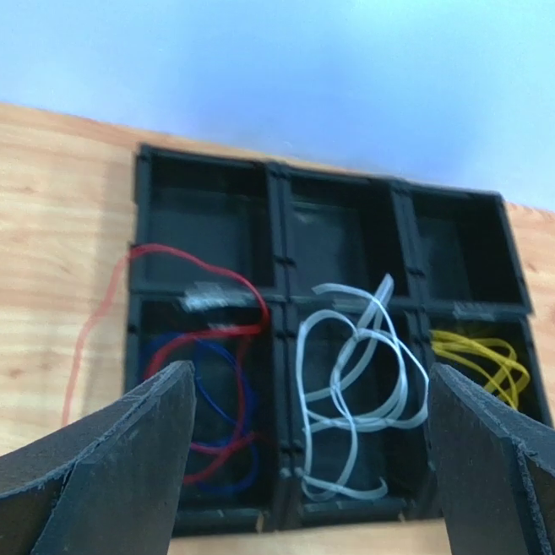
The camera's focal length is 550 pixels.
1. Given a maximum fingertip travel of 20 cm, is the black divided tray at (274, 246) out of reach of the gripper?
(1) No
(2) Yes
2
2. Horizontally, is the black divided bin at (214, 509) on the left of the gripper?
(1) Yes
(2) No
1
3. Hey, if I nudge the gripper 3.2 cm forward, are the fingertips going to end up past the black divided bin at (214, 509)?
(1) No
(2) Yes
1
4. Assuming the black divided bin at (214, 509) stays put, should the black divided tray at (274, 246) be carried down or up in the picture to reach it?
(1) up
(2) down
2
